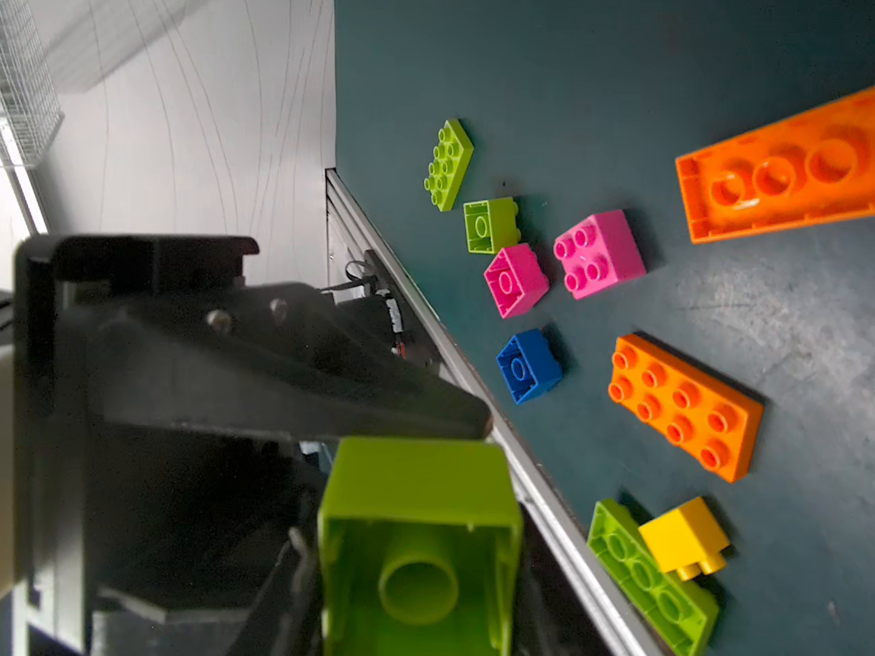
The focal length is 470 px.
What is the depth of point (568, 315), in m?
0.274
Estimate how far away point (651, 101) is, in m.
0.209
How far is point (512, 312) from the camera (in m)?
0.297
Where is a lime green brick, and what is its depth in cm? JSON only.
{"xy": [417, 567], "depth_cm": 8.0}
